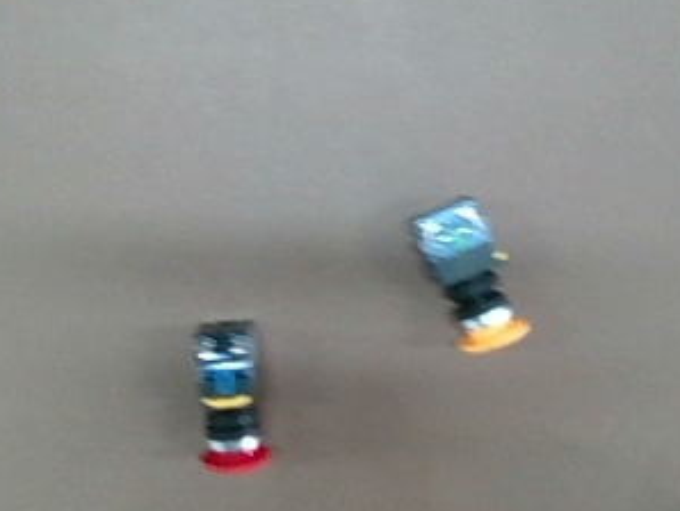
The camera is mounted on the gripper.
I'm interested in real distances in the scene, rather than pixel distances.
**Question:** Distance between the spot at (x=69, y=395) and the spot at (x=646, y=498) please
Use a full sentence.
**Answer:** The Euclidean distance from the spot at (x=69, y=395) to the spot at (x=646, y=498) measures 0.337 metres.

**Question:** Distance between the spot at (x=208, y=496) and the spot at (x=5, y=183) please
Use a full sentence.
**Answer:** The Euclidean distance from the spot at (x=208, y=496) to the spot at (x=5, y=183) measures 0.212 metres.

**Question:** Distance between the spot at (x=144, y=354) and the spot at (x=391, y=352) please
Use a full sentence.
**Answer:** The Euclidean distance from the spot at (x=144, y=354) to the spot at (x=391, y=352) measures 0.139 metres.

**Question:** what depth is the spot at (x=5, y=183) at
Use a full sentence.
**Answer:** The photo places the spot at (x=5, y=183) at a depth of 0.483 metres.

